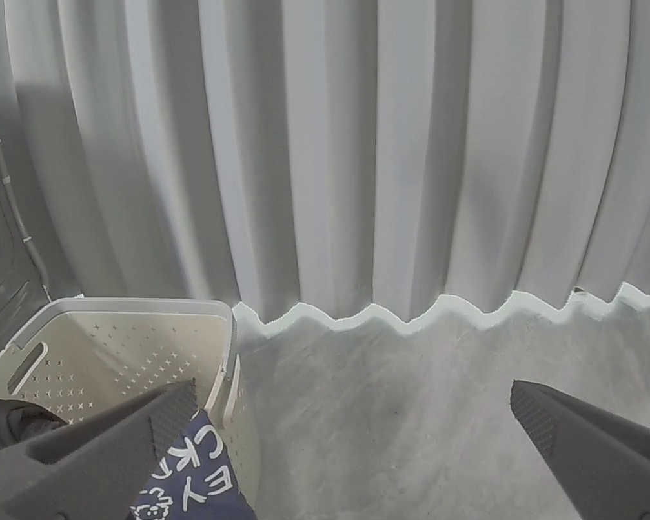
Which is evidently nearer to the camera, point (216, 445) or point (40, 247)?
point (216, 445)

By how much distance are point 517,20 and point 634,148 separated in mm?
480

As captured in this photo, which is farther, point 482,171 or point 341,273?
point 341,273

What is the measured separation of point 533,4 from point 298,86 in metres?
0.536

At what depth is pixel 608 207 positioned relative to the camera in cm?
74.7

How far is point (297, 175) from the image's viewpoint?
0.790 m

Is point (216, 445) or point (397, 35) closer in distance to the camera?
point (216, 445)

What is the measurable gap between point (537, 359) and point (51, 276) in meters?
1.387

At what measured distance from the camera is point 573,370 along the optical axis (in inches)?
28.53

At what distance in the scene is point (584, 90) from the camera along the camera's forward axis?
592 mm

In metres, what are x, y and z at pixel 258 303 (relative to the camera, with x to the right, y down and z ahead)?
(-0.184, 0.122, 0.932)

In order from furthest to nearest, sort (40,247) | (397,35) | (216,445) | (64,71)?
(40,247) > (64,71) > (397,35) > (216,445)

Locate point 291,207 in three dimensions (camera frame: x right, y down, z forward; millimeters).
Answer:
(-85, -131, 840)

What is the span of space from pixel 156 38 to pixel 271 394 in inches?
32.66

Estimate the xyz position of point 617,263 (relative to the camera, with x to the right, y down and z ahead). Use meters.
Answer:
(0.875, 0.037, 0.806)

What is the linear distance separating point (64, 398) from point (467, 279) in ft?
3.222

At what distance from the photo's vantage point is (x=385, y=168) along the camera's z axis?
2.491 ft

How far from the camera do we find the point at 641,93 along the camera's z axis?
564 mm

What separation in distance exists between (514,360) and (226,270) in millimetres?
814

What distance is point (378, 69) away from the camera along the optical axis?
0.653 m

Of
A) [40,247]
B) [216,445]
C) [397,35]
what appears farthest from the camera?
[40,247]

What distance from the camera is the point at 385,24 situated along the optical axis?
0.591 m

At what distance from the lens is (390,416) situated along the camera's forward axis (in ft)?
2.308
